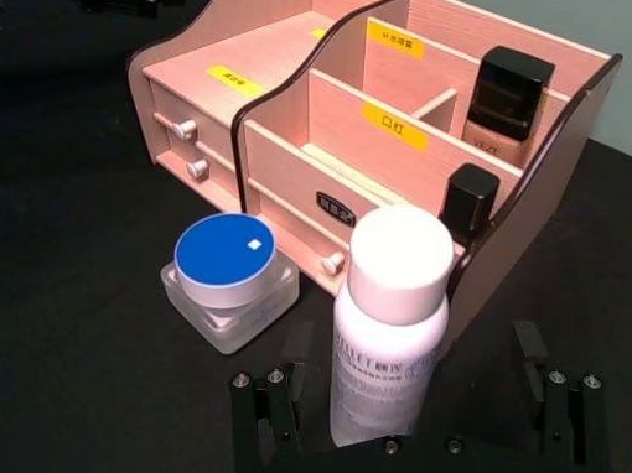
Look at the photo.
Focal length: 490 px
From this vantage point, how far off is the round blue lid seen at (226, 249)? (in centimetres)
Approx. 26.6 cm.
i wonder if the round blue lid seen at (226, 249) is wider than 2 cm
Reply YES or NO.
YES.
I'd like to know the width of the white cap seen at (402, 247). (in centimetres)
Approx. 3.2 cm.
